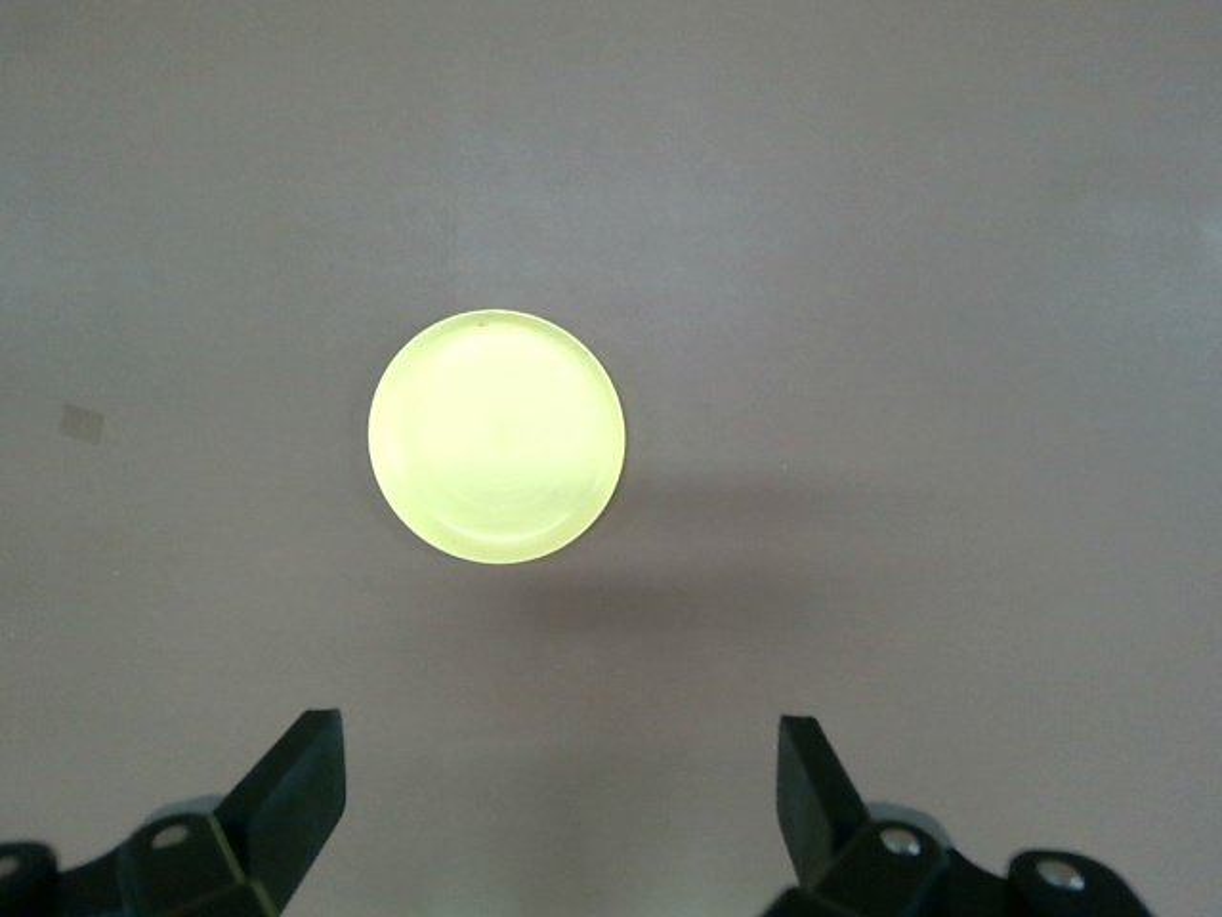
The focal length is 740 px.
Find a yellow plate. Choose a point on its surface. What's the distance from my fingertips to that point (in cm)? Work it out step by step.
Where the fingertips would meet: at (567, 730), depth ≈ 16.4 cm
Yellow plate: at (493, 415), depth ≈ 55.1 cm
Ahead = object depth - fingertip depth = 55.1 - 16.4 = 38.7 cm
Right of the fingertips ≈ -8.0 cm
Down from the fingertips ≈ -9.4 cm
Total distance = √(ahead² + right² + down²) = √(38.7² + (-8.0)² + (-9.4)²) = 40.6 cm
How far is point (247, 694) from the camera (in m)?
0.578
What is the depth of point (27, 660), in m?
0.573
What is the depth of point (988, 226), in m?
0.540
